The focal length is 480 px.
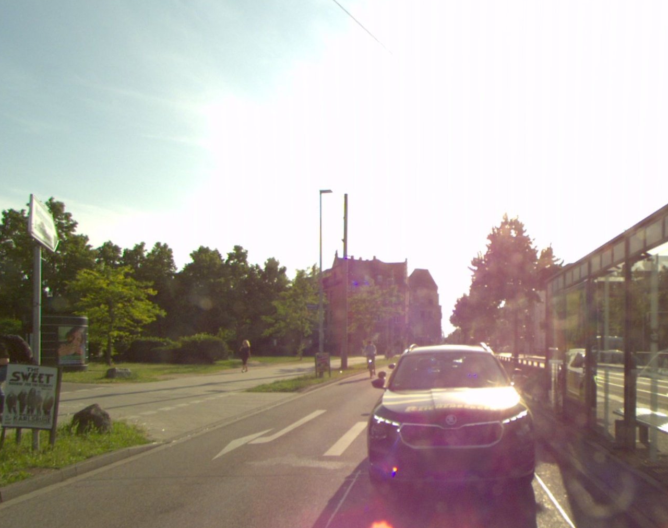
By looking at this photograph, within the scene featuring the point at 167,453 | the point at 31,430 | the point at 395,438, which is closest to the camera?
the point at 395,438

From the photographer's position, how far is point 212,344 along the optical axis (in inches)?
1439

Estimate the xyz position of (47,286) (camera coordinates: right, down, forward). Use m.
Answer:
(-22.51, 2.46, 45.29)

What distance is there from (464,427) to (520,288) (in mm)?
12669

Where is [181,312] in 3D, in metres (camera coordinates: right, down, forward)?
(-14.44, 5.17, 51.94)

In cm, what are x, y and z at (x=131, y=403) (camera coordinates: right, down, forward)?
(-521, 381, 1375)

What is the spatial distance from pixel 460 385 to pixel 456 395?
1.01ft

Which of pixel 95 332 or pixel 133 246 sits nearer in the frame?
pixel 95 332

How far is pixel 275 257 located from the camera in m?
65.6

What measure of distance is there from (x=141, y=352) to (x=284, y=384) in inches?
980

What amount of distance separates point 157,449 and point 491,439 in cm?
638

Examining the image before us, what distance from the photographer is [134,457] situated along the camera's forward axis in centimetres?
763

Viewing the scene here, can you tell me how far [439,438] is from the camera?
13.2ft

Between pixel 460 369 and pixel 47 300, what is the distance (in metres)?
45.5

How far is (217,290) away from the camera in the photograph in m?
62.4

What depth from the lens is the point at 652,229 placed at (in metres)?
4.37

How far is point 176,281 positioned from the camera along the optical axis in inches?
2372

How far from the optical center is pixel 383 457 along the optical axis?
426 centimetres

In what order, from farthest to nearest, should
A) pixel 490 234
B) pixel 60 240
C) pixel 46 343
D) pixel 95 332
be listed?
pixel 60 240 → pixel 95 332 → pixel 46 343 → pixel 490 234

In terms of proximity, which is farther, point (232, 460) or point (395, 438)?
point (232, 460)

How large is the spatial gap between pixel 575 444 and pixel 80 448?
765 centimetres

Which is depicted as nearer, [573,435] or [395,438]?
[395,438]

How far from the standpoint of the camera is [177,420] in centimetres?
1118
